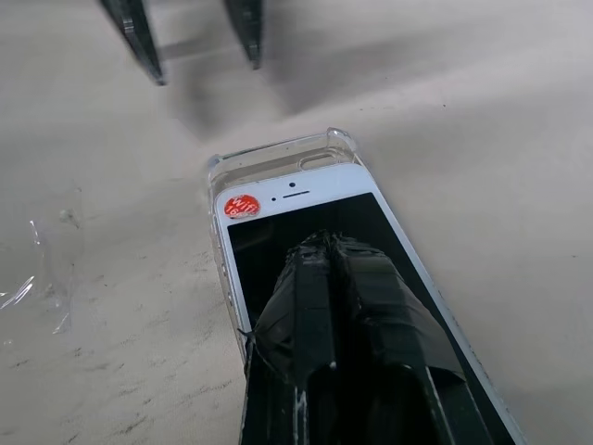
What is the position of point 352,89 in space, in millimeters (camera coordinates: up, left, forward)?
(62, -28, 171)

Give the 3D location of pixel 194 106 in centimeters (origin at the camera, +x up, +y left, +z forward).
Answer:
(5.2, 4.4, 16.4)

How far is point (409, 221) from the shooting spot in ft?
0.44

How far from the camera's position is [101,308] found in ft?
0.38

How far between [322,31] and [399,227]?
5.02 inches

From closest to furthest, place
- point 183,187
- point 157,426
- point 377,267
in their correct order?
point 377,267 → point 157,426 → point 183,187

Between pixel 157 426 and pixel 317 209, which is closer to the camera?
pixel 157 426

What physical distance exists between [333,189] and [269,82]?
2.92 inches

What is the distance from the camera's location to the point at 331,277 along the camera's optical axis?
77 mm

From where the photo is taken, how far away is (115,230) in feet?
0.43

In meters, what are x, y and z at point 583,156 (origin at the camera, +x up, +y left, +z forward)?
(0.027, -0.118, 0.146)

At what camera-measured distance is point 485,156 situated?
0.15 meters

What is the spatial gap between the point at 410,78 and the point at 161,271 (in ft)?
0.47

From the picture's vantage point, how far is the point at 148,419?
99 millimetres

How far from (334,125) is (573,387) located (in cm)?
12.1

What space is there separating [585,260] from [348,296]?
10.2cm

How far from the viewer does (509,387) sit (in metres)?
0.10

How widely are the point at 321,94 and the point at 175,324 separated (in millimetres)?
118

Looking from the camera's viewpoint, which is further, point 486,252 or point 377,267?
point 486,252

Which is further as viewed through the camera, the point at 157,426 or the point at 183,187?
the point at 183,187

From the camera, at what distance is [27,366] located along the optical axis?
106mm

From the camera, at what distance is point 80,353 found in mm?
108

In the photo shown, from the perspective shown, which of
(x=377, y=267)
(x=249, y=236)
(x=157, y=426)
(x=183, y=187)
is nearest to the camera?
(x=377, y=267)
